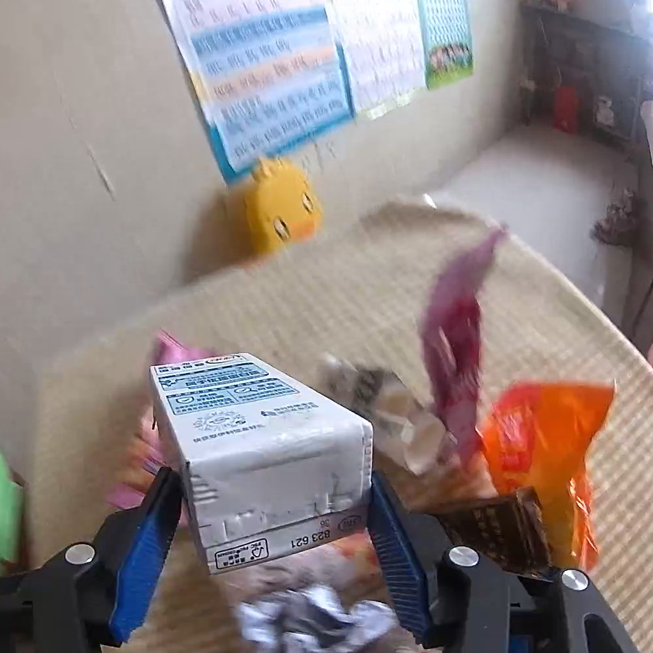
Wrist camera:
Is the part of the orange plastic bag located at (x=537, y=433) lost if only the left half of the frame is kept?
yes
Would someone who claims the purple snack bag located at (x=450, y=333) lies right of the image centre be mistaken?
no
